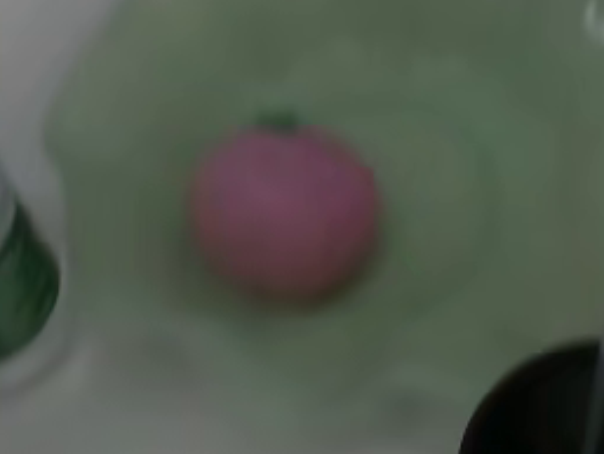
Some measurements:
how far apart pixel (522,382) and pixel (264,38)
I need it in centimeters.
About 21.1 centimeters

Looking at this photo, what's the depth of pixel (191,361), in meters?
About 0.516 meters

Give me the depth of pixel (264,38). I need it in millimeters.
About 550 millimeters

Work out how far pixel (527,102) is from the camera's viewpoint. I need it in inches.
About 21.2 inches

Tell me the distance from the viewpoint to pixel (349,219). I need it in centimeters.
About 48.5 centimeters

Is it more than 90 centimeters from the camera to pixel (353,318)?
No

